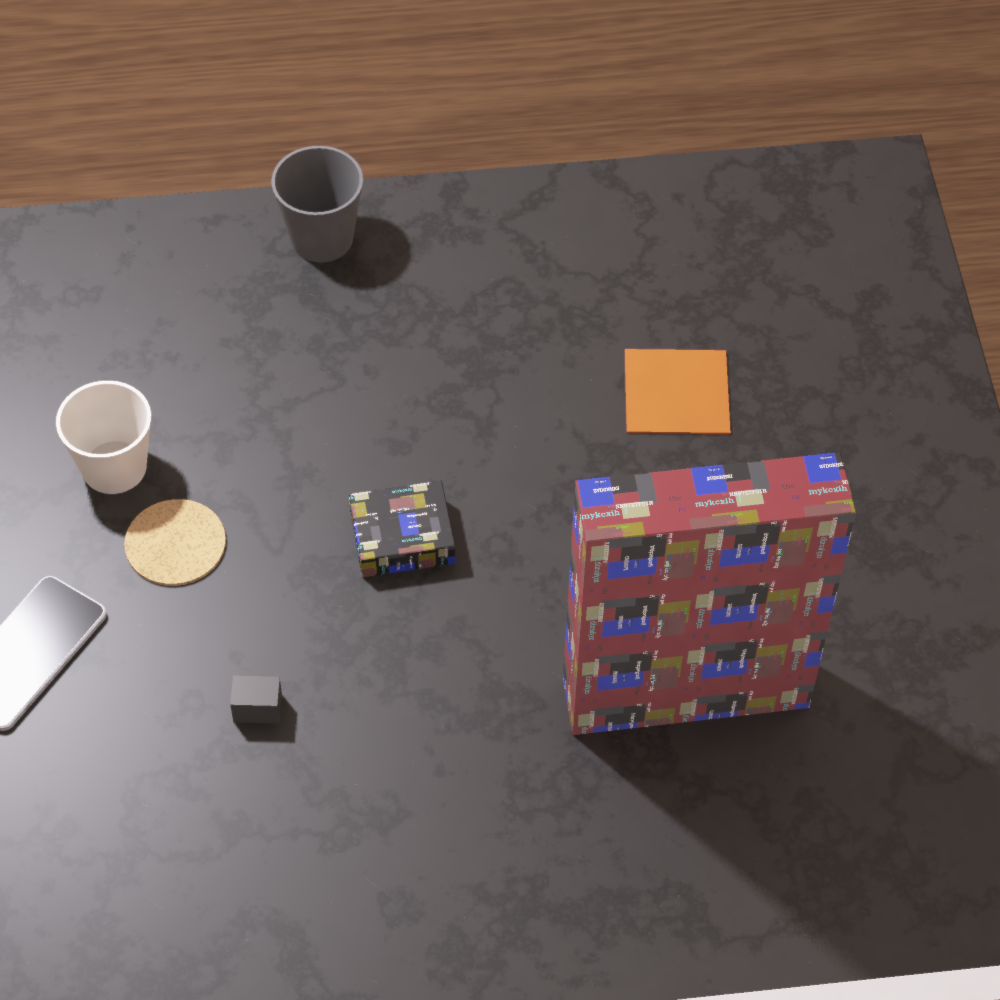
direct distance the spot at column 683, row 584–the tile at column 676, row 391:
42 centimetres
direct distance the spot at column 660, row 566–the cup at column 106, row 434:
61 centimetres
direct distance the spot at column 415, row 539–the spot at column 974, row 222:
135 centimetres
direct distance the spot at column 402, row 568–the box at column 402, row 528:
4 centimetres
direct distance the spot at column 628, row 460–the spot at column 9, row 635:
57 centimetres
